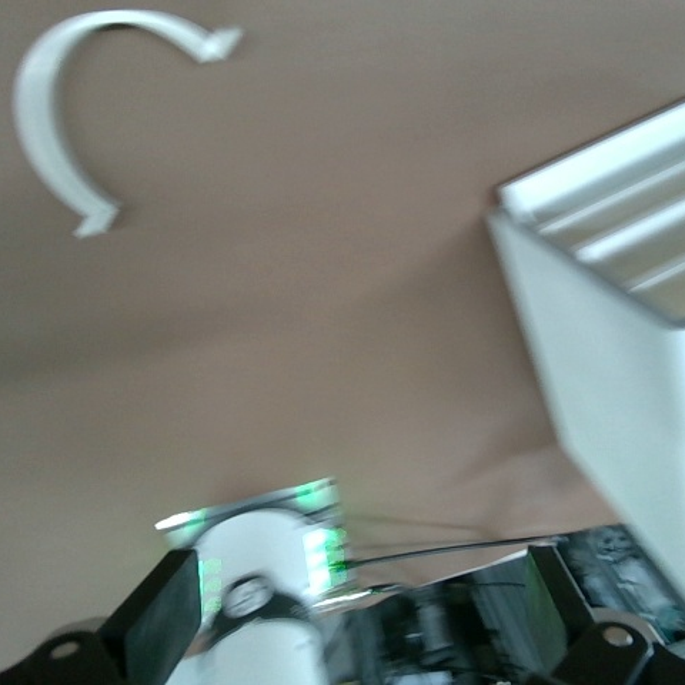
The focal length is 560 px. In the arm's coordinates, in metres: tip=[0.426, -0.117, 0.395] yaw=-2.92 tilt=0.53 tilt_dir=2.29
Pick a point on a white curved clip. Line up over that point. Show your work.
White curved clip: at (36, 106)
Spot straight below the gripper: (267, 196)
Error right in the image: about -0.160 m
Error up in the image: about 0.086 m
Image right, in the arm's axes = (cos(yaw), sin(yaw)) = (cos(-2.92), sin(-2.92)) = (-0.976, -0.220)
Image up, in the arm's axes = (-sin(yaw), cos(yaw)) = (0.220, -0.976)
Move = error right * image right + error up * image up = -0.160 * (-0.976, -0.220) + 0.086 * (0.220, -0.976) = (0.175, -0.049) m
Target = tip + move = (0.426, -0.117) + (0.175, -0.049) = (0.601, -0.166) m
Length of the move = sqrt(0.175^2 + (-0.049)^2) = 0.182 m
Lined up before moving (within 0.02 m)? 0.182 >= 0.02, so no
